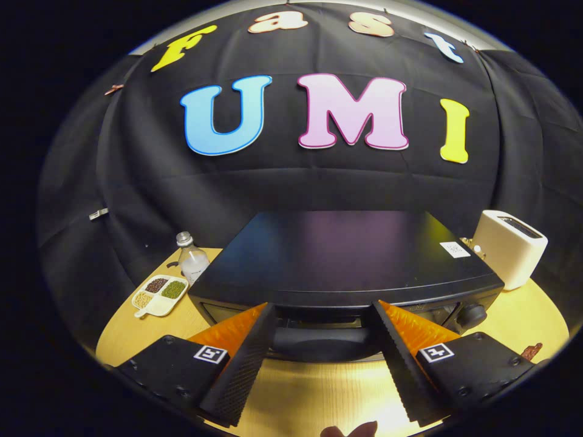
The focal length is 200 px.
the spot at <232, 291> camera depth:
0.154 metres
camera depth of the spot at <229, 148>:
0.576 metres
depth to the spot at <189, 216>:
0.672 metres
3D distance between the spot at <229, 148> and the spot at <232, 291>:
0.552 metres
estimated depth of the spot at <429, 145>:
0.512 metres
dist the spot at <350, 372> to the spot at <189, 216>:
0.710 metres
